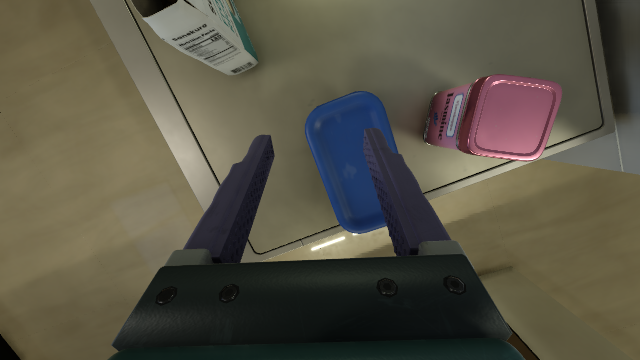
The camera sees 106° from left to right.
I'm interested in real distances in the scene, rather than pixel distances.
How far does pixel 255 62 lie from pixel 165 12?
0.521ft

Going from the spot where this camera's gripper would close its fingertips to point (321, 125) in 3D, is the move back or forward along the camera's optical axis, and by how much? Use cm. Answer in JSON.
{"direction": "forward", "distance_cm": 12.3}

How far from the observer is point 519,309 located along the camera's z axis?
42.38 inches

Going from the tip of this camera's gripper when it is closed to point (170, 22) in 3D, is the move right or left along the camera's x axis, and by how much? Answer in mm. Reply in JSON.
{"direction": "left", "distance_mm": 110}

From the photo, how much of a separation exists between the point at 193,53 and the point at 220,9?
0.159 feet

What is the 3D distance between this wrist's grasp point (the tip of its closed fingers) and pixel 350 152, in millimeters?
134

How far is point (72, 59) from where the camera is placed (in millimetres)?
1147

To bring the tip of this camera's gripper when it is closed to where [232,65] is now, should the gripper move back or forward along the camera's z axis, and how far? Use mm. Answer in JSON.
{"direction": "forward", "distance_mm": 133}

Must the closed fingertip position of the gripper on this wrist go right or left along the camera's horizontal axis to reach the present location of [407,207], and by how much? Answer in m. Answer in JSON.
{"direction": "right", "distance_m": 0.035}

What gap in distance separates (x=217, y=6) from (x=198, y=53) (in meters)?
0.05

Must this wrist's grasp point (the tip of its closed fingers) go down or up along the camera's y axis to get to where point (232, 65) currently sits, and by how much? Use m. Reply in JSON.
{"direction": "up", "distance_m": 0.116}

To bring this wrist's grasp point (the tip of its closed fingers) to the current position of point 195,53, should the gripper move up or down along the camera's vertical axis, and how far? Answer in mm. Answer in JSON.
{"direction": "up", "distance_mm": 97}

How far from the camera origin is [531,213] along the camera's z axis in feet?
4.08

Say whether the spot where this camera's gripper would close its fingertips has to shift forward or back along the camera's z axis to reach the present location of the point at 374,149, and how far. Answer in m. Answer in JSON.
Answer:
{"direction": "back", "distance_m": 0.032}

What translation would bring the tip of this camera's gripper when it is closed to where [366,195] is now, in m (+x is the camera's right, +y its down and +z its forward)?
(0.060, 0.045, 0.140)

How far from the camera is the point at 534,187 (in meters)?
1.21

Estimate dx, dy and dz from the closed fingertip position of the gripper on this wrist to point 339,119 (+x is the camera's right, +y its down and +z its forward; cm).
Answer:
(2.4, -4.6, 12.0)

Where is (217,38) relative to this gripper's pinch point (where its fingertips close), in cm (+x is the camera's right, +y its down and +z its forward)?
(-9.3, -10.5, 5.8)

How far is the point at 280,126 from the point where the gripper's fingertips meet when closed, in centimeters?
20.2

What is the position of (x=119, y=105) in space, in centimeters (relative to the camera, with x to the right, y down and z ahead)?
(-97.9, -36.4, 118.8)
